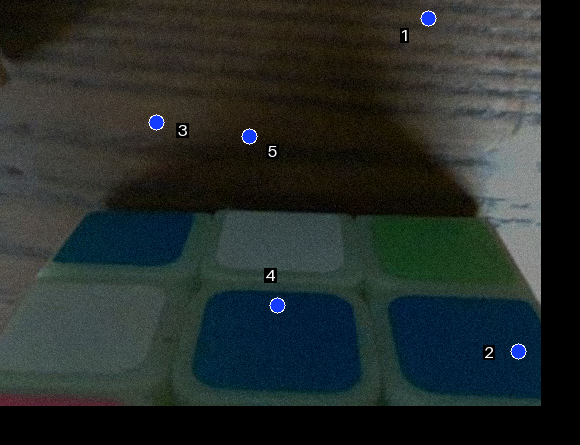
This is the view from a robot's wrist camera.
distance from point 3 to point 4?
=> Roughly 30 mm
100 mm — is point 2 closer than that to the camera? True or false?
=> True
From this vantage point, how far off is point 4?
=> Roughly 74 mm
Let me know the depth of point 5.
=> Roughly 87 mm
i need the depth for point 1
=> Roughly 78 mm
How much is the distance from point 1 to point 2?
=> Roughly 40 mm
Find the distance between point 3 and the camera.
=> Roughly 87 mm
